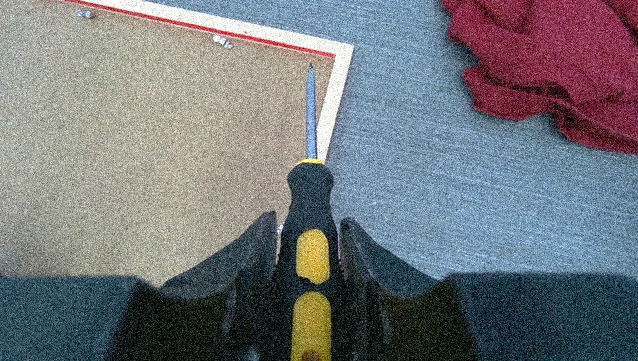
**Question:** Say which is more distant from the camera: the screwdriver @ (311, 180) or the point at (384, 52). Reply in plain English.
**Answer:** the point at (384, 52)

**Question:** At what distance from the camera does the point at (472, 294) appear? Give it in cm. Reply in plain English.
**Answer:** I'd estimate 3.5 cm.

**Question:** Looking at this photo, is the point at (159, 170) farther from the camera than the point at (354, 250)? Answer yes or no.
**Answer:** yes

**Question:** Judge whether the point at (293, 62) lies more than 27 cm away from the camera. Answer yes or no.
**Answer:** yes

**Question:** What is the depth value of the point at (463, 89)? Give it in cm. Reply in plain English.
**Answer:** Close to 34.6 cm.

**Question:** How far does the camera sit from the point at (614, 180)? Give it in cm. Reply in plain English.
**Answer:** About 32.4 cm.

